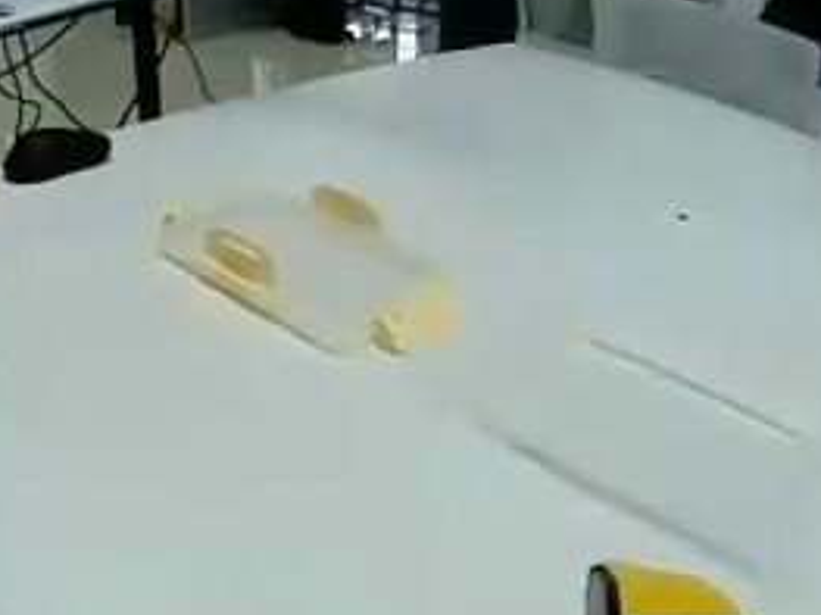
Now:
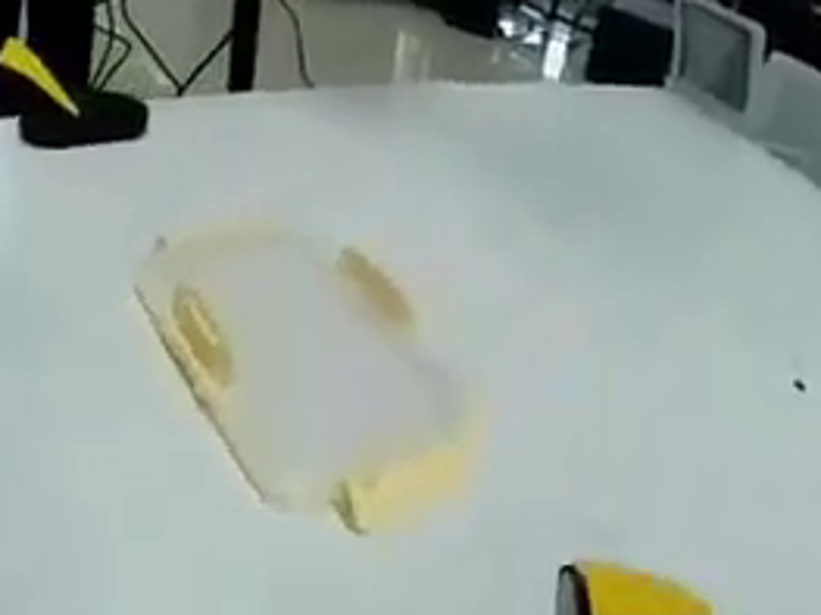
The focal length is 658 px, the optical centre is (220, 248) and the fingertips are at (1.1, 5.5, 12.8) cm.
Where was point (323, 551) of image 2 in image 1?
[381, 369]
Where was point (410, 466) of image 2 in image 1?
[419, 307]
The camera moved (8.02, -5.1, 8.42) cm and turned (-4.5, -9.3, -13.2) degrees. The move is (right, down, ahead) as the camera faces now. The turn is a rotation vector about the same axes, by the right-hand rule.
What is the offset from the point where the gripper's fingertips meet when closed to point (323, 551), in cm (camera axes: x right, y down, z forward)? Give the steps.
In image 1: (381, 369)
Lens distortion: too large to triangulate
Depth by eye ≈ 21.9 cm
Right of the camera ≈ 3.7 cm
Down from the camera ≈ 11.0 cm
Offset = (right, down, depth) − fingertips = (3.7, 11.0, 21.9) − (1.1, 5.5, 12.8) = (2.6, 5.5, 9.1) cm
Would closing now pinch that exact spot? no
